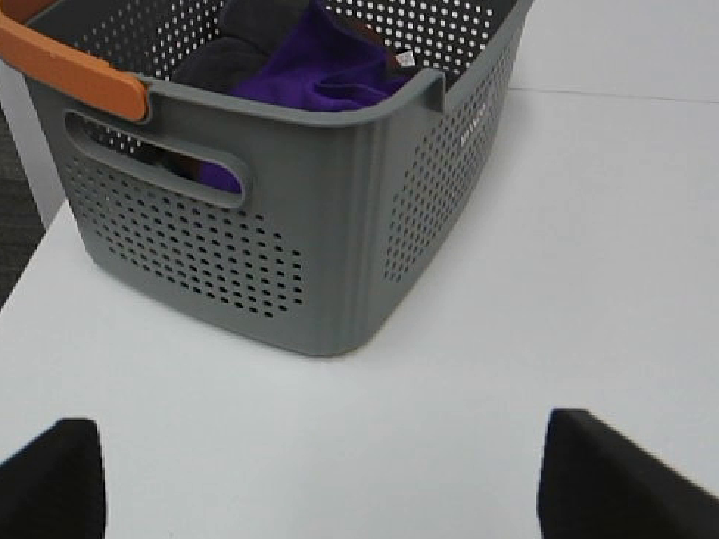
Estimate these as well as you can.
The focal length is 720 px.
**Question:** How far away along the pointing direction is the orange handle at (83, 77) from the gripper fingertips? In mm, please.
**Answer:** About 274 millimeters.

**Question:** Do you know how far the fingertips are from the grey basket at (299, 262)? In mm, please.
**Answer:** About 286 millimeters.

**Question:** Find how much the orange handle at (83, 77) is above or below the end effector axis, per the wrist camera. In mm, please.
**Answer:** Up by 35 millimeters.

